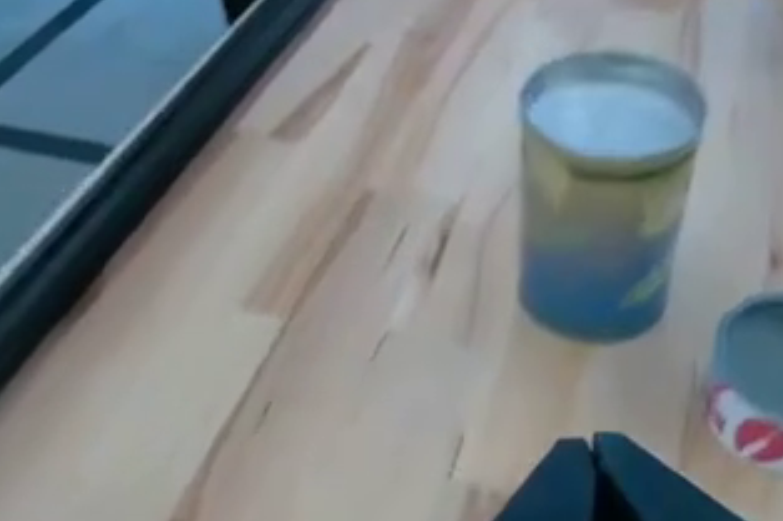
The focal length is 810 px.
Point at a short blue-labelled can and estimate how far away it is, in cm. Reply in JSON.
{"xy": [612, 105], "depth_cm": 29.1}
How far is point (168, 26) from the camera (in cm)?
207.5
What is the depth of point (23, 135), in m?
1.77
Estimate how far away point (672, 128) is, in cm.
28.4
